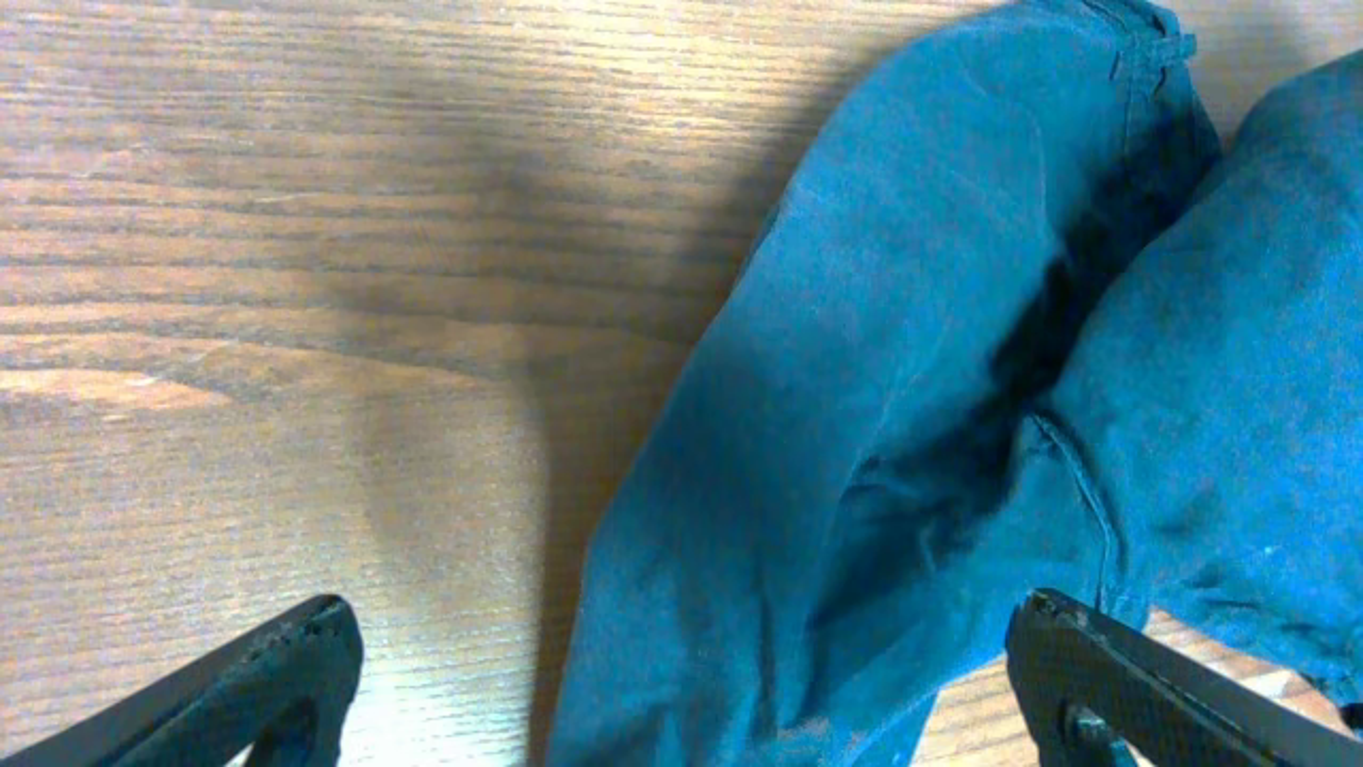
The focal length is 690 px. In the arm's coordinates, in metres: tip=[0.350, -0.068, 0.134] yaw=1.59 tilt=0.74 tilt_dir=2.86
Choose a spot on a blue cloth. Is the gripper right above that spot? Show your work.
Blue cloth: at (874, 486)
Going straight down, the gripper lands at: (601, 597)
Gap right in the image ~ 0.070 m
Gap up in the image ~ 0.028 m
Image right, in the arm's axes = (cos(yaw), sin(yaw)) = (cos(1.59), sin(1.59)) = (-0.019, 1.000)
Image up, in the arm's axes = (-sin(yaw), cos(yaw)) = (-1.000, -0.019)
Move = gap right * image right + gap up * image up = 0.070 * (-0.019, 1.000) + 0.028 * (-1.000, -0.019) = (-0.029, 0.069) m
New position = tip + move = (0.350, -0.068) + (-0.029, 0.069) = (0.321, 0.001) m
Length of the move = sqrt((-0.029)**2 + 0.069**2) = 0.075 m
Lined up (within 0.02 m)? 0.075 >= 0.02, so no
